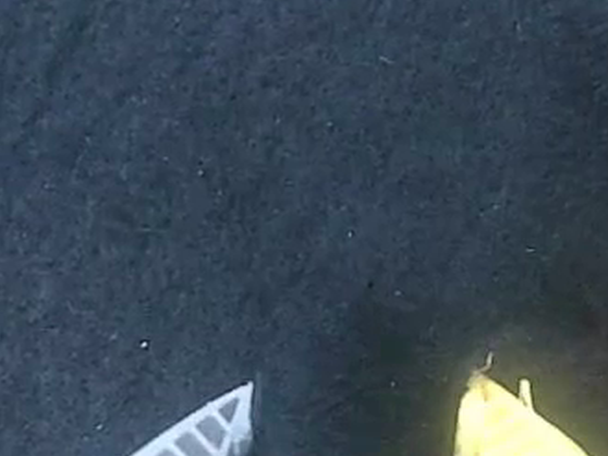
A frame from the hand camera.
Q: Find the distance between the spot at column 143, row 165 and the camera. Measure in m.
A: It's about 0.15 m away.
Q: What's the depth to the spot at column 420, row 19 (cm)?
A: Estimated at 16 cm.
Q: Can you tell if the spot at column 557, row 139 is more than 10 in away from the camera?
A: no
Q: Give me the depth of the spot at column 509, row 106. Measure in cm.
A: That's 16 cm.
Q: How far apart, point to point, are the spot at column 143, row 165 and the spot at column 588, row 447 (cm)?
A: About 10 cm apart.
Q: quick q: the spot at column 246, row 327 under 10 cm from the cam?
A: no
